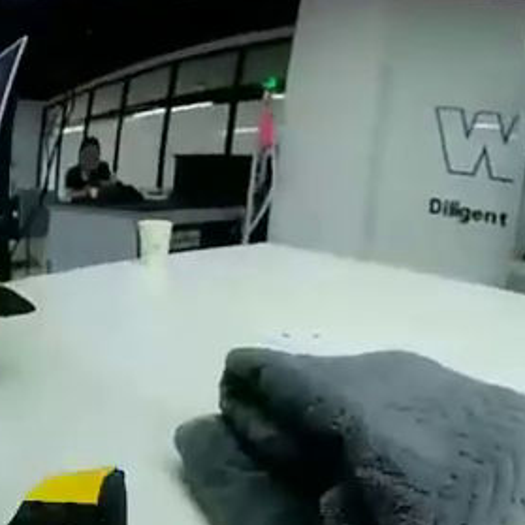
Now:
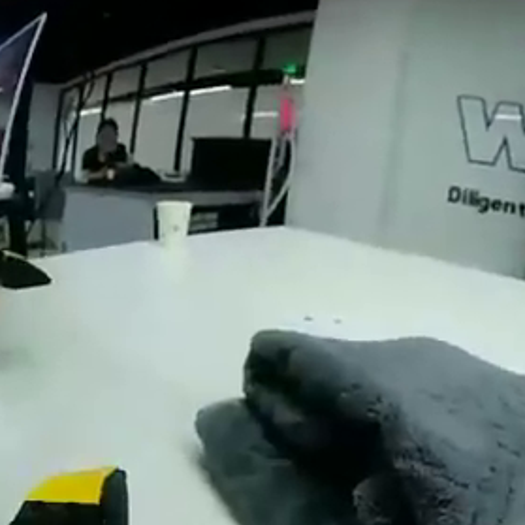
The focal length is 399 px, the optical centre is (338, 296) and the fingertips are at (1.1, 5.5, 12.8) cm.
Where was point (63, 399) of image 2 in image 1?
[49, 416]
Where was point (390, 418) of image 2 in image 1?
[352, 430]
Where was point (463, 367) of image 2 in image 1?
[432, 379]
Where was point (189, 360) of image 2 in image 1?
[168, 376]
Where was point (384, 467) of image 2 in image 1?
[348, 476]
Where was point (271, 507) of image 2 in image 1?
[247, 516]
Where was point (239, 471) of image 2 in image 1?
[217, 483]
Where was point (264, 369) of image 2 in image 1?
[238, 386]
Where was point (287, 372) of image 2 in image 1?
[259, 388]
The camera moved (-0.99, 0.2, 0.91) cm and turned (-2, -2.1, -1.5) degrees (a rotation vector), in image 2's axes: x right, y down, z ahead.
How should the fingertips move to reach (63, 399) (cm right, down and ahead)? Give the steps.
In image 1: (49, 416)
Lens distortion: too large to triangulate
Depth by eye ≈ 23.2 cm
Right of the camera ≈ -20.0 cm
Down from the camera ≈ 7.5 cm
Offset = (right, down, depth) - fingertips = (-20.0, 7.5, 23.2) - (1.1, 5.5, 12.8) = (-21.1, 2.0, 10.4) cm
Between the fingers? no
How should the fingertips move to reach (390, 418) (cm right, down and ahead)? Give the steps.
In image 1: (352, 430)
Lens distortion: small
Without the rotation = (352, 430) rotated by (2, 2.1, 1.5) degrees = (363, 415)
Shift in x = 363 - 390 = -27 px
Pixels from centre = 363 - 338 = 25 px
Depth = (focal length * move right - pixels from centre * move ahead) / shift = (399 * (-0.99) - 25 * 0.91) / (-27) = (-395.01 - 22.75) / (-27) = -417.76 / (-27) = 15.5 cm
Right of the camera ≈ 2.1 cm
Down from the camera ≈ 4.9 cm
Offset = (right, down, depth) - fingertips = (2.1, 4.9, 15.5) - (1.1, 5.5, 12.8) = (1.0, -0.6, 2.7) cm
Between the fingers? no
